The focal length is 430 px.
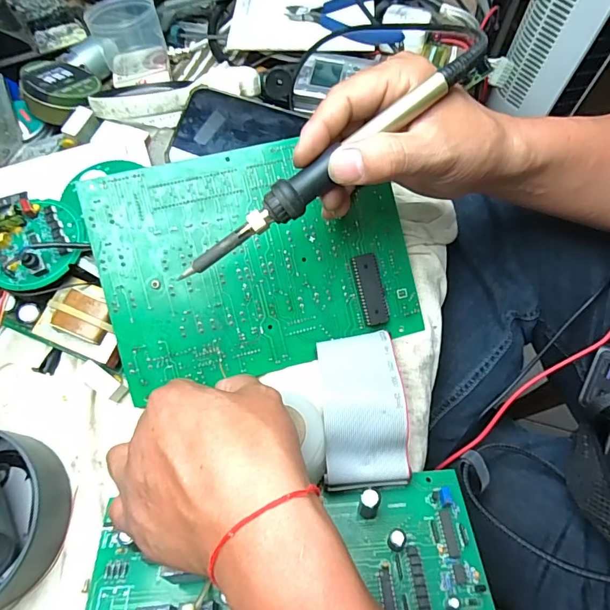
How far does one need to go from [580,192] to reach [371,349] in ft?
0.59

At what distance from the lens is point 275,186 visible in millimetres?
238

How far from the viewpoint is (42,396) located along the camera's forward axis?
31.3 centimetres

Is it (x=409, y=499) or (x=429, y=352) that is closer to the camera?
(x=409, y=499)

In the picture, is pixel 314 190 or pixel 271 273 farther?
pixel 271 273

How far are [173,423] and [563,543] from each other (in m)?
0.35

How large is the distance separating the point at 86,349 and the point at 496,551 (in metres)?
0.39

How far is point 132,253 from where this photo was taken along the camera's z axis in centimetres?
29.7

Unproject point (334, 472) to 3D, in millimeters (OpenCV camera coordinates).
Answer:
(18, 104, 268)

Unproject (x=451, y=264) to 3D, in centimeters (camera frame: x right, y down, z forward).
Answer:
(13.4, -3.7, 39.4)

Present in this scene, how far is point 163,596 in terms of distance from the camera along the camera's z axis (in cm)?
24.8

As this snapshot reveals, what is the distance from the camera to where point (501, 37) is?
713 mm

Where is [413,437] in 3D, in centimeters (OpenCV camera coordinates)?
(7.6, 9.4, 30.4)

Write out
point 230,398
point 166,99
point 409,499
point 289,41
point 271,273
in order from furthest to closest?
point 289,41 → point 166,99 → point 271,273 → point 409,499 → point 230,398

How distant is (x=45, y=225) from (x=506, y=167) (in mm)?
314

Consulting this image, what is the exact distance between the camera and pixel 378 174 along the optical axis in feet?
0.74

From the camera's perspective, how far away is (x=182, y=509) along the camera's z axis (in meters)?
0.19

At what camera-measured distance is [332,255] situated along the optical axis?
319 millimetres

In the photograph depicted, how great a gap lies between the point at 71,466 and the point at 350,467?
0.19m

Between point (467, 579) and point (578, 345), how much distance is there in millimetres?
247

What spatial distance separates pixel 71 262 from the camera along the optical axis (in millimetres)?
303

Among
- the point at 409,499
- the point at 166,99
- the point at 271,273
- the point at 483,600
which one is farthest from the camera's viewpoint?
the point at 166,99

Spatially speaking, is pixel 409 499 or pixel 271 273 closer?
pixel 409 499
